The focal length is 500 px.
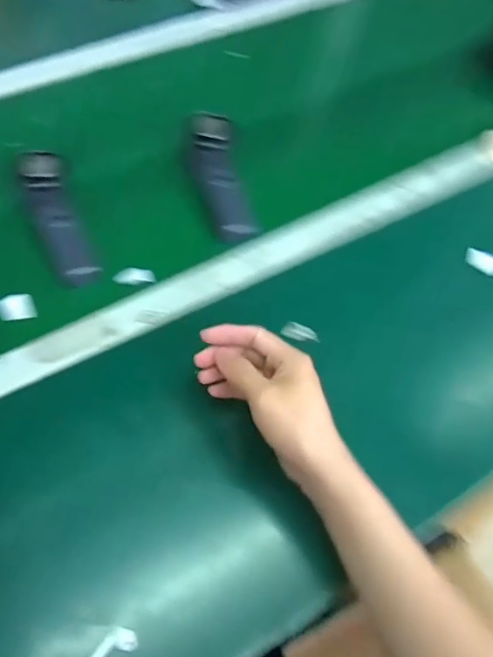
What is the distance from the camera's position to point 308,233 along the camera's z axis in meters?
0.621

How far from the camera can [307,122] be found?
977 millimetres

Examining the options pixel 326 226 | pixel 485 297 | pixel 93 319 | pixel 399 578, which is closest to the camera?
pixel 399 578

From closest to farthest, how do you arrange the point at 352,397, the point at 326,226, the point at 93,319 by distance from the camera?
the point at 93,319 → the point at 326,226 → the point at 352,397

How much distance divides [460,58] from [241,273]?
23.41 inches

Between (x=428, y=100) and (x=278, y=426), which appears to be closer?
(x=278, y=426)

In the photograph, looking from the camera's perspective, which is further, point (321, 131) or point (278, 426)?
point (321, 131)

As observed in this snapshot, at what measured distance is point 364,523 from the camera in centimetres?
36.8

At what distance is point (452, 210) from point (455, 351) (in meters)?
0.218

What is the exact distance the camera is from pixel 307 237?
2.027 ft

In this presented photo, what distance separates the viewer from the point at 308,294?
3.191ft

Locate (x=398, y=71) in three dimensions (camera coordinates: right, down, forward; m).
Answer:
(0.242, -0.422, 0.929)

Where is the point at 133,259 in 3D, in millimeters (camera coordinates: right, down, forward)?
(-218, -126, 935)

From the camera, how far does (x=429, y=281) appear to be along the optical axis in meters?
0.870

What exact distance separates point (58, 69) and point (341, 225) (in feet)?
1.692

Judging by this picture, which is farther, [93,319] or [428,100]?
[428,100]

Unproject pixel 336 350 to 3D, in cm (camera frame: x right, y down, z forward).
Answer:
(15.3, 4.4, 94.4)

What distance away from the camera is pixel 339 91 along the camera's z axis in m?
0.952

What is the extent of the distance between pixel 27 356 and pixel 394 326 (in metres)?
0.621

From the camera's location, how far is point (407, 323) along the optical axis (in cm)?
88.3

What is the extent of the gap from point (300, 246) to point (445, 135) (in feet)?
1.631

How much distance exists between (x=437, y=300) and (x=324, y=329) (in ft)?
0.626

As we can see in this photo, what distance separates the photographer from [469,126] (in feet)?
3.081
